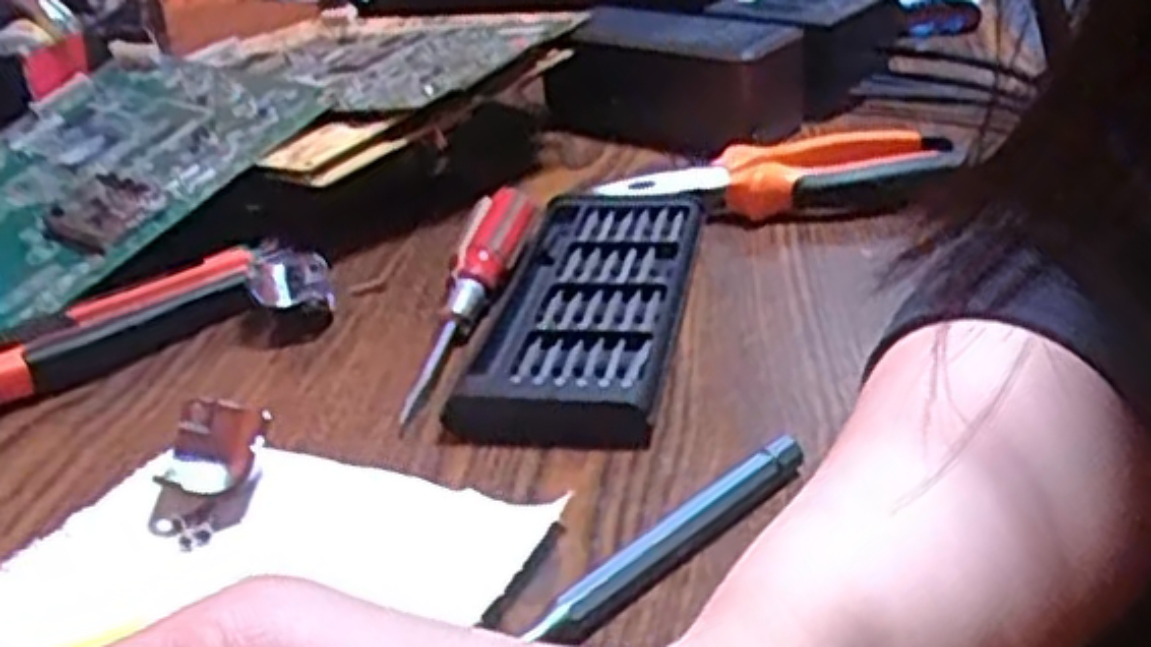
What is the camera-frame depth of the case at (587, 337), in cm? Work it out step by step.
Opposite edges: (446, 429), (700, 204)
Real size parallel to the image plane ≈ 12.2 cm
Apparent size = √((700 - 446)² + (429 - 204)²) = 339 px
Focal length ≈ 1200 px
Depth = focal length × real size / apparent size = 1200 × 12.2 / 339 = 43.2 cm
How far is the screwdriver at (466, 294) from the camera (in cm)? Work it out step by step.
Opposite edges: (517, 188), (399, 426)
Real size parallel to the image plane ≈ 9.9 cm
Apparent size = √((517 - 399)² + (426 - 188)²) = 266 px
Depth = focal length × real size / apparent size = 1200 × 9.9 / 266 = 44.7 cm
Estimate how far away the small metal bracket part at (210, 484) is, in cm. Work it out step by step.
Opposite edges: (239, 403), (181, 550)
Real size parallel to the image plane ≈ 4.6 cm
Apparent size = √((239 - 181)² + (550 - 403)²) = 158 px
Depth = focal length × real size / apparent size = 1200 × 4.6 / 158 = 34.9 cm
